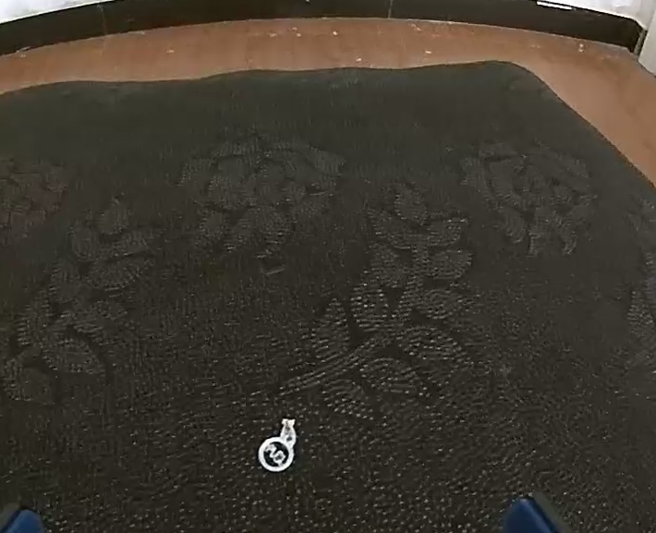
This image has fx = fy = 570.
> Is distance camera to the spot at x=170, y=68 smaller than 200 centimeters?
yes
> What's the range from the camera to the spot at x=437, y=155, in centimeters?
34.6 centimeters
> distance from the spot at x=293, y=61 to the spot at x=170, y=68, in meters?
0.299 meters
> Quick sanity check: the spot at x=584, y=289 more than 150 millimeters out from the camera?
yes
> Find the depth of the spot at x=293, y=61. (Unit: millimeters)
1322 millimeters
